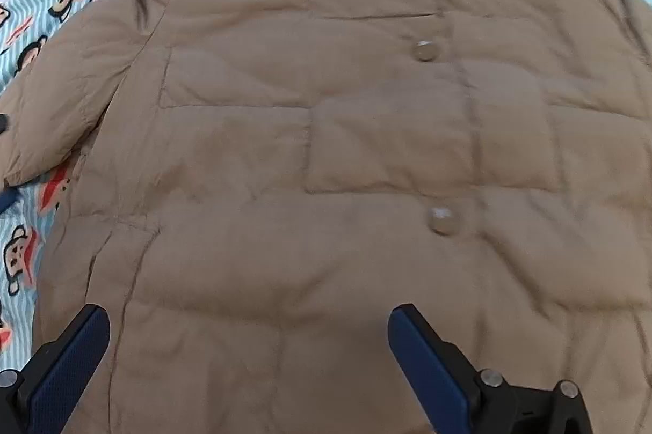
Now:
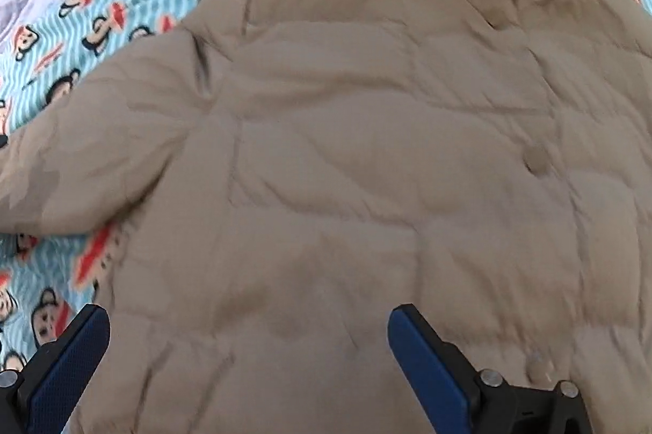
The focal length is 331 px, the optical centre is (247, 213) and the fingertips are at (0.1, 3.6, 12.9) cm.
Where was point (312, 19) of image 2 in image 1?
out of view
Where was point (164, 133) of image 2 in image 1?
[112, 69]
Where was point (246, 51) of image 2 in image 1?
out of view
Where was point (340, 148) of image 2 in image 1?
[247, 57]
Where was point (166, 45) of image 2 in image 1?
[114, 3]
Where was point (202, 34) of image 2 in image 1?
out of view
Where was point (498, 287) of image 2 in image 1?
[381, 141]
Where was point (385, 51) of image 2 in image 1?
out of view
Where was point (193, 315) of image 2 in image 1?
[130, 200]
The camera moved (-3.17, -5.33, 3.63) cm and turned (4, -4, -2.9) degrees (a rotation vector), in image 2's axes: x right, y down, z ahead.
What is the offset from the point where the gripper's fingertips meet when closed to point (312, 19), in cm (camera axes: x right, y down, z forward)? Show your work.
Same point in image 1: out of view, so can't triangulate
Depth ≈ 18.9 cm
Right of the camera ≈ 4.3 cm
Down from the camera ≈ -12.9 cm
Offset = (right, down, depth) - fingertips = (4.3, -12.9, 18.9) - (0.1, 3.6, 12.9) = (4.2, -16.5, 6.0) cm
Between the fingers? no
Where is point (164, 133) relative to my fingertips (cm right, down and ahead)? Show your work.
Same point in image 1: (112, 69)
Lens distortion: too large to triangulate
Depth ≈ 20.8 cm
Right of the camera ≈ -5.4 cm
Down from the camera ≈ -5.3 cm
Offset = (right, down, depth) - fingertips = (-5.4, -5.3, 20.8) - (0.1, 3.6, 12.9) = (-5.5, -8.9, 7.9) cm
Between the fingers? no
